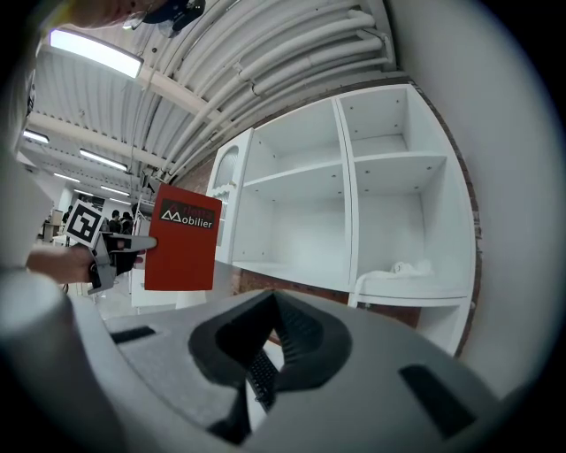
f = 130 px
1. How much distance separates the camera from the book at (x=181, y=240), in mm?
~288 mm
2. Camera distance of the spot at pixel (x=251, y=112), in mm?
~1003 mm
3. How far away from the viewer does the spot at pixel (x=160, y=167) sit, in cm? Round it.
~210 cm
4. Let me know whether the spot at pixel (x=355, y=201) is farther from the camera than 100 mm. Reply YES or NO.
YES
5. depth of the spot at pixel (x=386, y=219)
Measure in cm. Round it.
~42 cm
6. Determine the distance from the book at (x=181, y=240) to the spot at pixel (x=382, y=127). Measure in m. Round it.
~0.84 m
